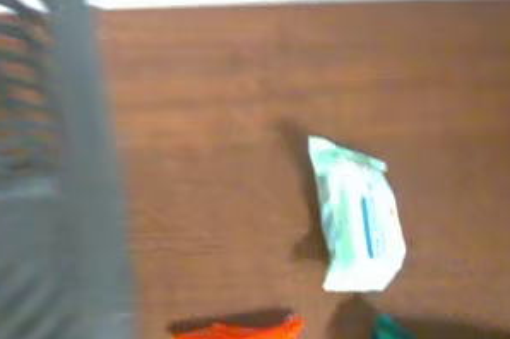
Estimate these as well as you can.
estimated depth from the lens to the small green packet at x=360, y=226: 43 cm.
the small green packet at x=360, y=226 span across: 6 cm.
